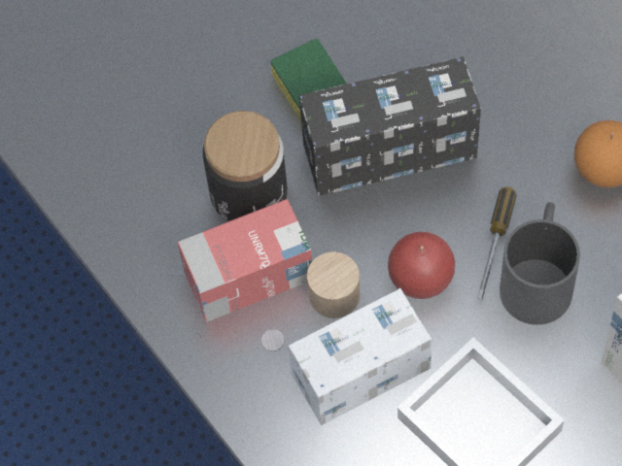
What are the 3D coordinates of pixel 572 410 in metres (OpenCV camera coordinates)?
(0.257, 0.174, 1.906)

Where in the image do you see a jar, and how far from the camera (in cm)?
(244, 164), 191.7 cm

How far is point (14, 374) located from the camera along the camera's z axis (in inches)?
108.45

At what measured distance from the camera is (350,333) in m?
1.87

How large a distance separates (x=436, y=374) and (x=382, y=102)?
0.916ft

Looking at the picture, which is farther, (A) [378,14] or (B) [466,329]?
(A) [378,14]

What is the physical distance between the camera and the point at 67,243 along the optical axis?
2.01 m

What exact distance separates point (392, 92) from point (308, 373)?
305 mm

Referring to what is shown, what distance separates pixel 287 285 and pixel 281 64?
25.1cm

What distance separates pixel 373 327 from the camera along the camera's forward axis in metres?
1.87

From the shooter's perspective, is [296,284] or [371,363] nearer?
[371,363]

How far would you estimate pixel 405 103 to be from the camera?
1.95 m

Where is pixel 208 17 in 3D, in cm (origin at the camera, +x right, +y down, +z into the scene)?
(-11.2, -23.6, 212.5)

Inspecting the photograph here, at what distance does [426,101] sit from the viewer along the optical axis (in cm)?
194.7

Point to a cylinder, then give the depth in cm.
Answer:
(333, 284), 192.5 cm

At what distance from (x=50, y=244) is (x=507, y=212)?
3.406ft

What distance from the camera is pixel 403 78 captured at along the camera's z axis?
1.96 metres

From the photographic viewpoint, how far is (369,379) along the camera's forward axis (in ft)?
6.13
